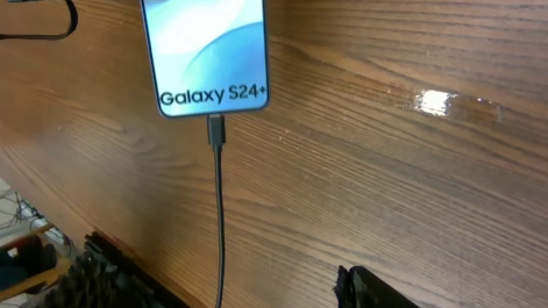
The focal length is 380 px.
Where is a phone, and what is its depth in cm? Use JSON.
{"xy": [204, 13], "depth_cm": 22.7}
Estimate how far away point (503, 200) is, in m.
0.268
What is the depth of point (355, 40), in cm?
31.2
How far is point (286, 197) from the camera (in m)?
0.382
